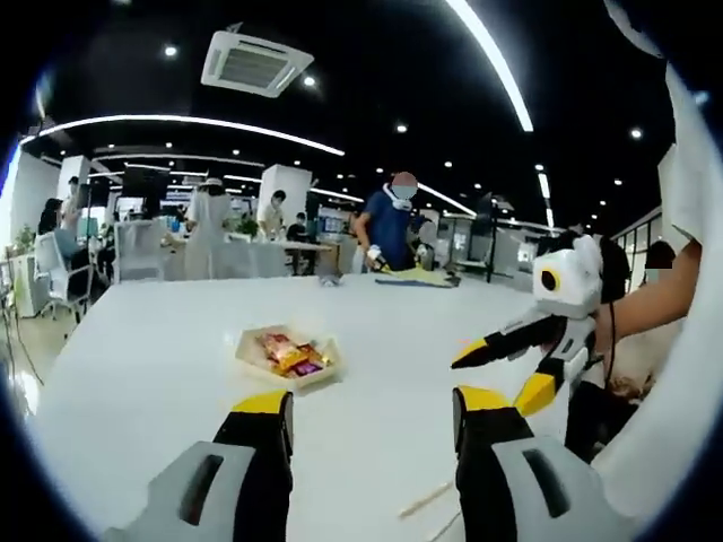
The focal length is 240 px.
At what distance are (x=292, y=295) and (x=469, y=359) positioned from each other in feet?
2.421

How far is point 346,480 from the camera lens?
0.617 ft

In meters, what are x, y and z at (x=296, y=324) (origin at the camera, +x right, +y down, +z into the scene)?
(-0.184, 0.117, 0.597)

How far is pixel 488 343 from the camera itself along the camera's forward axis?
224 mm

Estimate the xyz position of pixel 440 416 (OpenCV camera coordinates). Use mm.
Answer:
(110, 207, 310)

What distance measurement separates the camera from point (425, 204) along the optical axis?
19.025ft

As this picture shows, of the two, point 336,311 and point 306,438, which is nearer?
point 306,438

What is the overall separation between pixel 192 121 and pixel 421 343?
13.496 feet

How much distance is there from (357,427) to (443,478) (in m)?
0.134

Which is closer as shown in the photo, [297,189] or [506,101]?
[506,101]

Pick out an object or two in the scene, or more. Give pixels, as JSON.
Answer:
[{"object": "white worktop", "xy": [159, 350]}]

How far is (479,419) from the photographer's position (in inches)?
2.91

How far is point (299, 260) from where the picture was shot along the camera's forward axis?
433.1 cm

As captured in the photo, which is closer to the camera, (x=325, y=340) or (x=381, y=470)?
(x=381, y=470)

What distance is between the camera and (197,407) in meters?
0.235

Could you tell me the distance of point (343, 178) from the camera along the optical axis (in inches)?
223.33

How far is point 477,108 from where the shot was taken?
2.351 metres

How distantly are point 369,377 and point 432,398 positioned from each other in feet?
0.385
